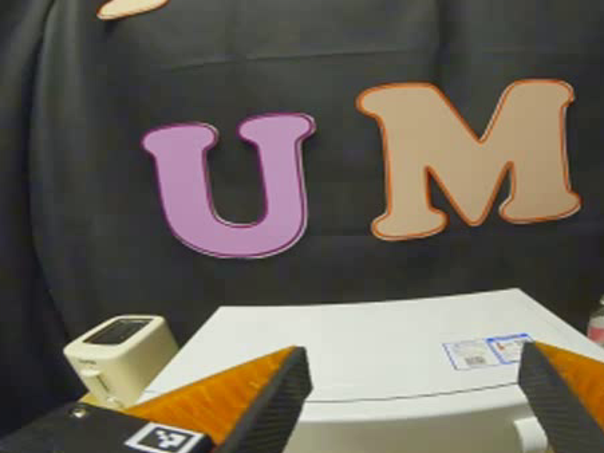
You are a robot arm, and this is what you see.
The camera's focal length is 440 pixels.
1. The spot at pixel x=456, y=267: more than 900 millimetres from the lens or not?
no
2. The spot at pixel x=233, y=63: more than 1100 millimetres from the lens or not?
no
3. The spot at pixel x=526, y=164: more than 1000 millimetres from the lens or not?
no
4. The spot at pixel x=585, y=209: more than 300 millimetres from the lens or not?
yes
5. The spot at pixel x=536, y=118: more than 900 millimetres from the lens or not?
no
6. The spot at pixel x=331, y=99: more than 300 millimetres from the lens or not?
yes
